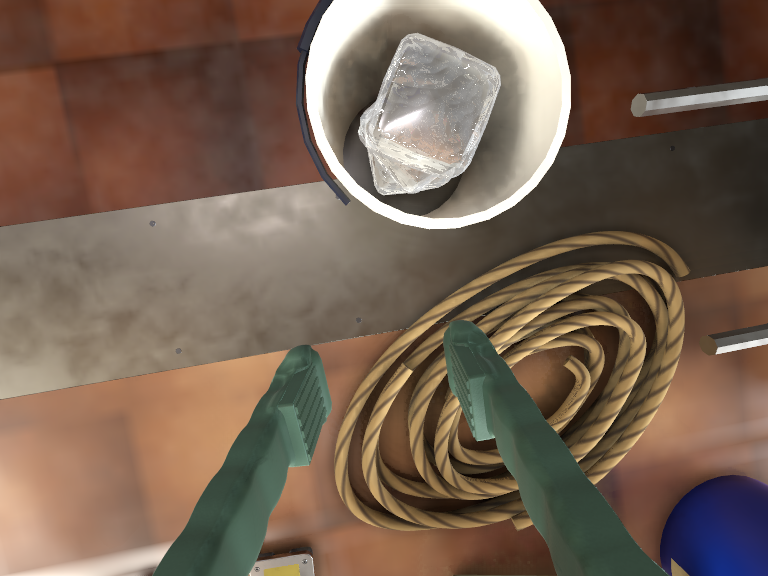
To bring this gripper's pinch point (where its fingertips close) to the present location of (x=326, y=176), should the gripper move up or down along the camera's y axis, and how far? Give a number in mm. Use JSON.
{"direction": "up", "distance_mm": 153}

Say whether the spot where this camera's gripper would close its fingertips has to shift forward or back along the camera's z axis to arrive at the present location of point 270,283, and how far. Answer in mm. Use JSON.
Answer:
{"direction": "forward", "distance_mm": 509}

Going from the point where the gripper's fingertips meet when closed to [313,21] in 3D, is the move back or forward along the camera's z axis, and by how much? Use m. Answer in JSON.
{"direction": "forward", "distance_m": 0.239}

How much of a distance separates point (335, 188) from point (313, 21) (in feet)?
0.540

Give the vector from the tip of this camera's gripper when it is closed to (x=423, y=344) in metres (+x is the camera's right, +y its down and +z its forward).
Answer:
(0.066, 0.061, 0.525)

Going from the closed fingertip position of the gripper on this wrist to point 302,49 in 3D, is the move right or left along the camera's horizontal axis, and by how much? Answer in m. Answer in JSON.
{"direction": "left", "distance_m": 0.083}

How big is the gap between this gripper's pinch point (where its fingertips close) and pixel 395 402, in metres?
0.570

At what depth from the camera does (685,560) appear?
28.70 inches

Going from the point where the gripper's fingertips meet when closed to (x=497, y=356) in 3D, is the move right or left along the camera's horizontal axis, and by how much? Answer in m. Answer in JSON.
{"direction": "right", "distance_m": 0.040}

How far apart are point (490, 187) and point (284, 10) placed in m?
0.446

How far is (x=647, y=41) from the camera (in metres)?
0.715

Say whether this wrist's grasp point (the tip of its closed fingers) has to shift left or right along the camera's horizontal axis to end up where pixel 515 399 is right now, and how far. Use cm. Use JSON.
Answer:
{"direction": "right", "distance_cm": 3.7}

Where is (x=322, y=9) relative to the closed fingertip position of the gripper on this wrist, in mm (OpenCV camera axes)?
(-63, -314, 239)

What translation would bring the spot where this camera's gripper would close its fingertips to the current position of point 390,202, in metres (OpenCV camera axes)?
(0.010, -0.178, 0.516)

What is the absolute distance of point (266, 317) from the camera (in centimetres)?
68.6

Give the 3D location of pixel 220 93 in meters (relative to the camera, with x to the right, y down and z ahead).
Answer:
(-0.260, -0.310, 0.655)

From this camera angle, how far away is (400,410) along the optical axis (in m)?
0.721

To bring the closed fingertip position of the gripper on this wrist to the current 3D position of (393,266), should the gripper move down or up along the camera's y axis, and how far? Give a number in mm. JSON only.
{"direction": "up", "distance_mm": 71}

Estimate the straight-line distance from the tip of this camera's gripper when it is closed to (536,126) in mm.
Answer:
418

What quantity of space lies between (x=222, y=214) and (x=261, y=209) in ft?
0.206
